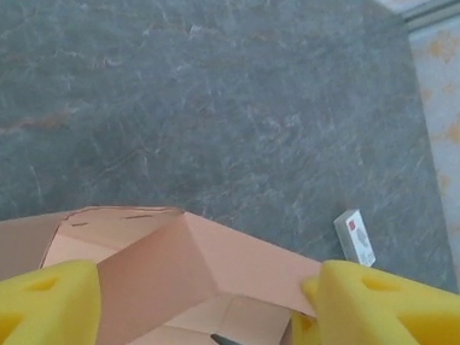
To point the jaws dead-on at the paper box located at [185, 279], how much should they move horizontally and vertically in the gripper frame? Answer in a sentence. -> Shift 0.7 centimeters left and 4.2 centimeters down.
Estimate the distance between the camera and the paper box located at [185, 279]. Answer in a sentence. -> It's about 14.9 centimeters away.
